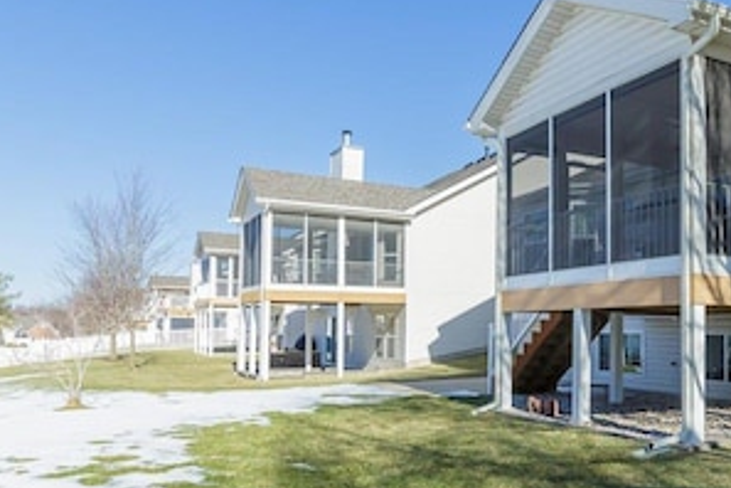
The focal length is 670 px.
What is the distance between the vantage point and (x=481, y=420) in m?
11.9

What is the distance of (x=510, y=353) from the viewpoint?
13.4 meters

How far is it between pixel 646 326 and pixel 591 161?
4.59 m

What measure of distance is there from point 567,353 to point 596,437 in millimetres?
4421

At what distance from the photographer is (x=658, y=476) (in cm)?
697

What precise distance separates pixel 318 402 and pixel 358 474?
7810mm

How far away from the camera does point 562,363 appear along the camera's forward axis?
14.0m

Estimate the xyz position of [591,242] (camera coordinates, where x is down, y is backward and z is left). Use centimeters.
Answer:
(-4, -1074, -384)

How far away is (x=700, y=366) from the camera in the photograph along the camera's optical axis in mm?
8065

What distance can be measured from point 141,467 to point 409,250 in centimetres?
1697

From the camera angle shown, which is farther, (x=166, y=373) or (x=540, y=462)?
(x=166, y=373)

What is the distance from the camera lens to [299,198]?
81.0ft

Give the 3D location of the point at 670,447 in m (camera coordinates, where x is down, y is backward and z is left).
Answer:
(2.75, -8.19, -4.12)

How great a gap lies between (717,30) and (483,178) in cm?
1893

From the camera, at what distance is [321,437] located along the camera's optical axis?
436 inches

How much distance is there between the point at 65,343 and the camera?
3944 cm

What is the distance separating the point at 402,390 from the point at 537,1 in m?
10.3

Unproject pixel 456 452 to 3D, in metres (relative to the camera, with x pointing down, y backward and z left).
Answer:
(2.90, -9.08, -1.30)

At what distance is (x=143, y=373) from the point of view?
28404mm
